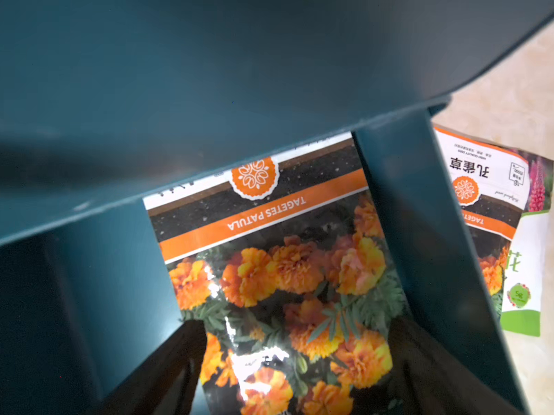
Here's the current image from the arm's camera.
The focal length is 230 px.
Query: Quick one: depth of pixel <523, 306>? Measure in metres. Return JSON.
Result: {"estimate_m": 0.185}
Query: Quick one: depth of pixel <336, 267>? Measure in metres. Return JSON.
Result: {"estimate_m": 0.120}
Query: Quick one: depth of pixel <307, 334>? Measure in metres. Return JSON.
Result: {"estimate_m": 0.119}
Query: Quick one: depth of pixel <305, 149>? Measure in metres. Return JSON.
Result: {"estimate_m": 0.123}
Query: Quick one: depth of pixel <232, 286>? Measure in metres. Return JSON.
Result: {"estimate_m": 0.122}
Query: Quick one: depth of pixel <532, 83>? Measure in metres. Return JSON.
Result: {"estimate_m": 0.202}
